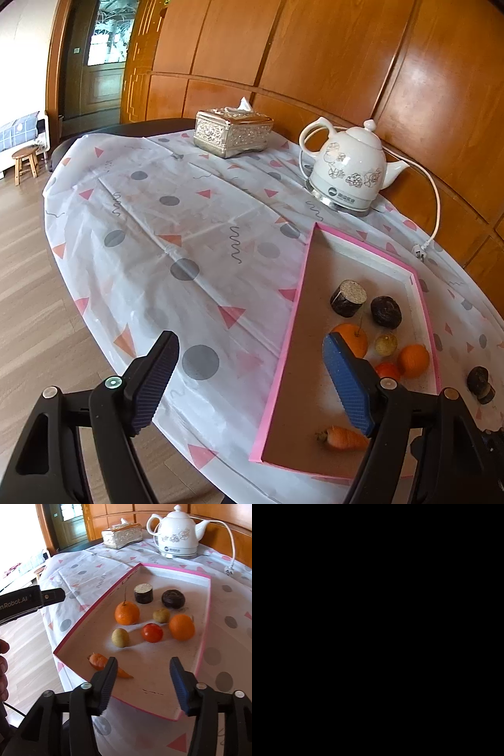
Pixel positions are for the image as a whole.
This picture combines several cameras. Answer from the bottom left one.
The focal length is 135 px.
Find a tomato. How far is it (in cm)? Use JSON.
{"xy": [152, 632], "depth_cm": 18.8}
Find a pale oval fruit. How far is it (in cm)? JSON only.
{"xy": [120, 637], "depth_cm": 18.6}
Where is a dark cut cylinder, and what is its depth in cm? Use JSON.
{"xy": [143, 593], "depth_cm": 24.2}
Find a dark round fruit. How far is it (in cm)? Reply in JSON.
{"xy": [173, 598], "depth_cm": 23.2}
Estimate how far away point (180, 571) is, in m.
0.301
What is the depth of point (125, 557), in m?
0.446
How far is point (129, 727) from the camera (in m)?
0.127
